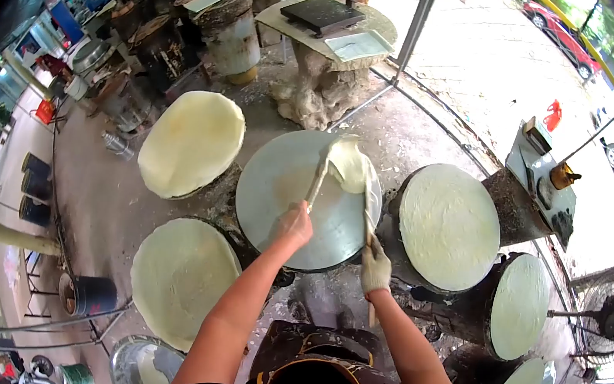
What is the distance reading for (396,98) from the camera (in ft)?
5.943

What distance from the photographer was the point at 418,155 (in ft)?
5.378

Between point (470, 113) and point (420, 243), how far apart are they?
224.9 cm

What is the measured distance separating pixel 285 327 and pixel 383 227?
1.710 ft

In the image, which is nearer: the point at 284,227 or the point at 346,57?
the point at 284,227

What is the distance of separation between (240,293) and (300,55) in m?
1.323

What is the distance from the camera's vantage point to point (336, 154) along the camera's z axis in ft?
2.117

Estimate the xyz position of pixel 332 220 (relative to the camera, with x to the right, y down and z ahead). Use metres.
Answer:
(0.065, 0.073, 0.609)

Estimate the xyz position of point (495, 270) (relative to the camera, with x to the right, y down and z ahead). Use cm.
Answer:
(66.4, 25.9, 60.1)

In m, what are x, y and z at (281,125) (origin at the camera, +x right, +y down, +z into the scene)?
(-0.194, -0.506, 1.741)

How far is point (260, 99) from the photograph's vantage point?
1803 millimetres

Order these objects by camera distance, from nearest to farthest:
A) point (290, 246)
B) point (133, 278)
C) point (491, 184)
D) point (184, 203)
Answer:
point (290, 246)
point (133, 278)
point (491, 184)
point (184, 203)

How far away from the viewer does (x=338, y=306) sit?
1.282 meters

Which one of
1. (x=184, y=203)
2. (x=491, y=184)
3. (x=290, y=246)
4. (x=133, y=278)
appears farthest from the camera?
(x=184, y=203)

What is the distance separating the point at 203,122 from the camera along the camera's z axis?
0.674 m

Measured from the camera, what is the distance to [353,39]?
97.5 centimetres

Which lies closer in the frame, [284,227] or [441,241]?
[284,227]

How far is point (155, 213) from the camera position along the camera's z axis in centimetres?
146.7

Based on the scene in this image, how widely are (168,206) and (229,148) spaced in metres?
1.184

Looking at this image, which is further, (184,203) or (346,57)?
(184,203)

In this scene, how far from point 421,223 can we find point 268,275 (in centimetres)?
45.0

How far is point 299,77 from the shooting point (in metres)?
1.368

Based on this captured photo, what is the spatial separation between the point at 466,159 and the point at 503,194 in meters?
1.060
